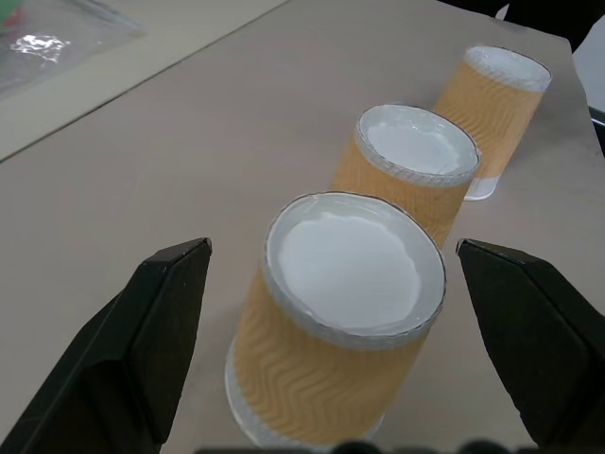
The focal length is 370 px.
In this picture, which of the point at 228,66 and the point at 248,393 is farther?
the point at 228,66

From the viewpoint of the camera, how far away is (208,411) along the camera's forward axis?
0.479 ft

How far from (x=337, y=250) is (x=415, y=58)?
0.407m

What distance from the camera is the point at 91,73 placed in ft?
1.015

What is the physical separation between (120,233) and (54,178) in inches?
2.50

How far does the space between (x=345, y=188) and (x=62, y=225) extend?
152mm

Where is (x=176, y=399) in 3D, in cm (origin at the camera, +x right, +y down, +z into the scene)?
(-2.6, 3.5, 7.6)

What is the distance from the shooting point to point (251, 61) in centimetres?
36.8

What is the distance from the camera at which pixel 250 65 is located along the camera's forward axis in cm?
36.0

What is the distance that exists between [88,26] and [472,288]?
406mm

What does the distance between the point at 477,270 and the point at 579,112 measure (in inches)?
16.80

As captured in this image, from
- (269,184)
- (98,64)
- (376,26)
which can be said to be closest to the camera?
(269,184)

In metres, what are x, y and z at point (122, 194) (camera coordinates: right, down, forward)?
(-0.107, -0.021, 0.220)

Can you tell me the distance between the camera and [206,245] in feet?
0.351

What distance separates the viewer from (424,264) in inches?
4.20

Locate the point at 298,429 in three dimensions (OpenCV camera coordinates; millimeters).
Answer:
(-2, 66, 123)

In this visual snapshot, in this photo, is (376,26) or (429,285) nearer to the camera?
(429,285)

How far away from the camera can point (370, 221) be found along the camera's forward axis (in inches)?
4.61

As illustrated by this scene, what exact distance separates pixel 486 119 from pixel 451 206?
0.367ft

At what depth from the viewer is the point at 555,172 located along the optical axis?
31.0cm

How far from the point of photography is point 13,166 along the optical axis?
223 mm

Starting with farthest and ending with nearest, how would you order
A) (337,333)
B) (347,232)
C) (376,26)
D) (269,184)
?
(376,26)
(269,184)
(347,232)
(337,333)

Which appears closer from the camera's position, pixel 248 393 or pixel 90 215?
pixel 248 393
